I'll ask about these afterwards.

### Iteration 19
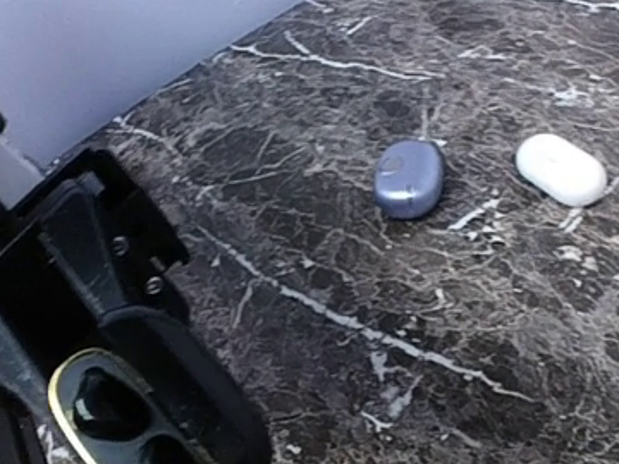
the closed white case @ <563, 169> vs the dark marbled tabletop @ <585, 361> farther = closed white case
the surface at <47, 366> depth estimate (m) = 0.154

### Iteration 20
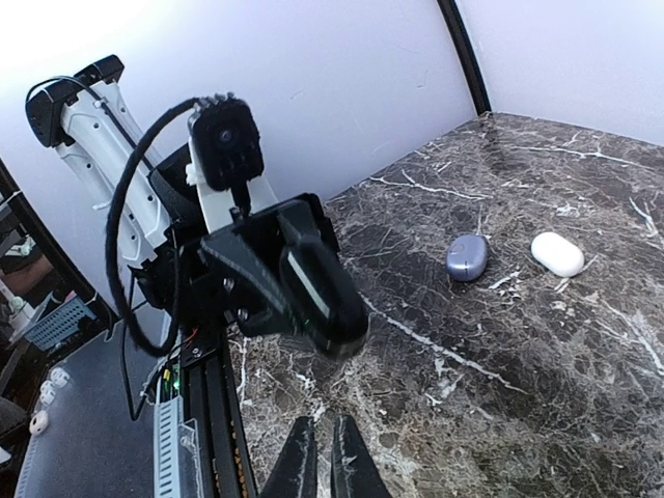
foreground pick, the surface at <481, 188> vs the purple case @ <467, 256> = purple case @ <467, 256>
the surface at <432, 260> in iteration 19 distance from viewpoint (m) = 0.359
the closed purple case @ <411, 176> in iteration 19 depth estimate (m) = 0.381
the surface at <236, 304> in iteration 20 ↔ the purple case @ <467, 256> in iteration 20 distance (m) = 0.263
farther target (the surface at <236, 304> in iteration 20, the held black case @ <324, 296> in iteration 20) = surface at <236, 304> in iteration 20
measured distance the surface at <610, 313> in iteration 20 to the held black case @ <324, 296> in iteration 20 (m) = 0.285
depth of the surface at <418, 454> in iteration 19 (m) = 0.276
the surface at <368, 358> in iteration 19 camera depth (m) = 0.325
